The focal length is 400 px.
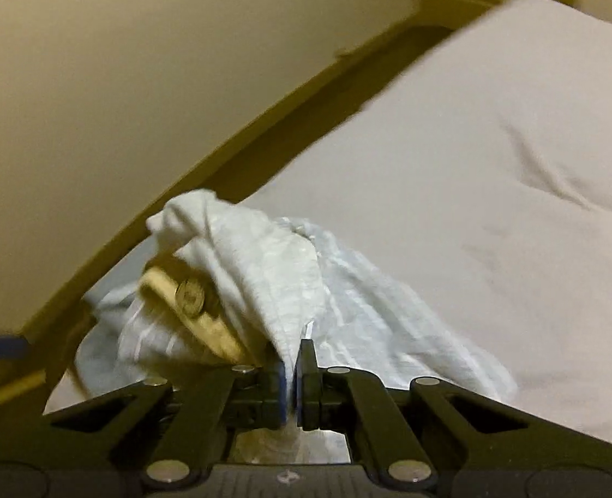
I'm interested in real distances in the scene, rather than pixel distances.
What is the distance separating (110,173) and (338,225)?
4.126ft

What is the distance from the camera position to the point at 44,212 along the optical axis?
1262 millimetres

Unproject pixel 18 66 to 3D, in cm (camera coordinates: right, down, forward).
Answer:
(-90.2, -58.3, 94.8)

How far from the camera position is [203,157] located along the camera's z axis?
172.3 cm

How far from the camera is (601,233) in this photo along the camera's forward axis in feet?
1.310

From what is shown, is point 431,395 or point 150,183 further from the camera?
point 150,183

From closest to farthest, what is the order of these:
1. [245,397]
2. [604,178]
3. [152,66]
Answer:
[245,397], [604,178], [152,66]

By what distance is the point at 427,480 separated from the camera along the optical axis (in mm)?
53

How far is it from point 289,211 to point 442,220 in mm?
185

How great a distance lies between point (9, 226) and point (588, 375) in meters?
1.605

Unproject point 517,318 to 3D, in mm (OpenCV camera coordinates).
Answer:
(216, 70, 369)

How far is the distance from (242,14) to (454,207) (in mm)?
1450

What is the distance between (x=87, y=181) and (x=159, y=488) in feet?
5.092

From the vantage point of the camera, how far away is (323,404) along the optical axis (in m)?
0.091

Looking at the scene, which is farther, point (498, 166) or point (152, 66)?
point (152, 66)

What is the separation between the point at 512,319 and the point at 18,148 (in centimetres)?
143.1

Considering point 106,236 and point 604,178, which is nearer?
point 604,178

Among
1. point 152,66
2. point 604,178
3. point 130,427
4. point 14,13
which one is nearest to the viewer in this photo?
point 130,427

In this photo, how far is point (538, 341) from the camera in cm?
35.0

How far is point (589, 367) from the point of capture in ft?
1.061

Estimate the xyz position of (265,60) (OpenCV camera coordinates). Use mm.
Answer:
(-176, -858, 1700)

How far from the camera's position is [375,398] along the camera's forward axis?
8.2 cm

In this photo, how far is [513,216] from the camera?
1.439 feet
